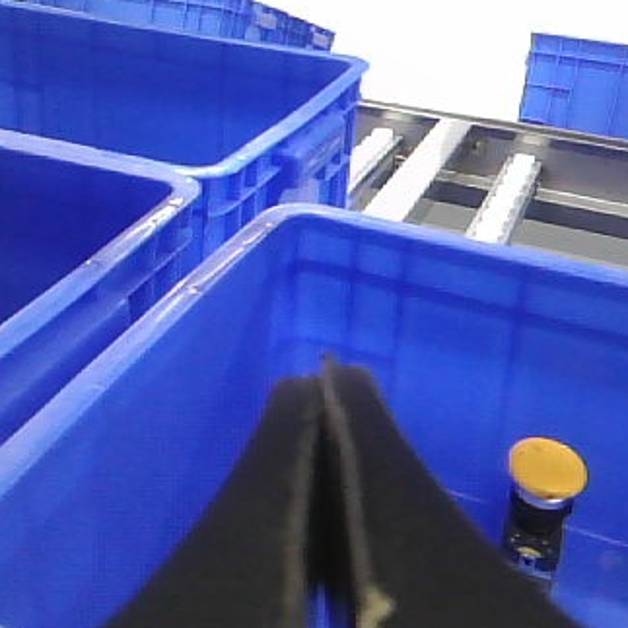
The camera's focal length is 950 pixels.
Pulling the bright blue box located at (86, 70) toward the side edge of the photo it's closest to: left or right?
left
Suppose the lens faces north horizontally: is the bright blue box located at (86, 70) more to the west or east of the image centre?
west
